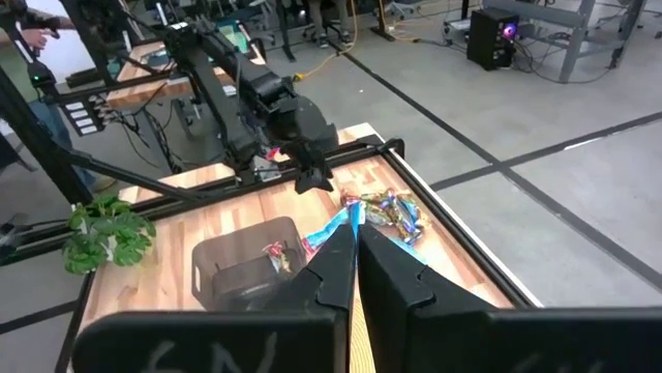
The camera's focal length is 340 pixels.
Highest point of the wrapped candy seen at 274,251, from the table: 31 mm
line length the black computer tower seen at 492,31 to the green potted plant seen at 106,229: 3572 mm
